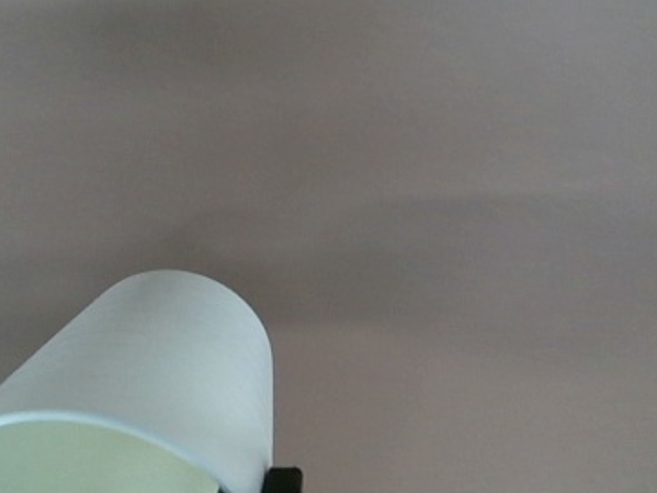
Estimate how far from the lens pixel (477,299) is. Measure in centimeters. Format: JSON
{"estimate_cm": 28.3}

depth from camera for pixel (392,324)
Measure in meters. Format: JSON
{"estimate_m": 0.289}

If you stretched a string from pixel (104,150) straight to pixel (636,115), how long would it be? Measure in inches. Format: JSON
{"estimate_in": 7.7}

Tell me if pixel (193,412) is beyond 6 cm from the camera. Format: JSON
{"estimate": true}

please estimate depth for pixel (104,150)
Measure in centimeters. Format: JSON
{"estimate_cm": 26.5}

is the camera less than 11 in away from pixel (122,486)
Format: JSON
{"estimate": true}

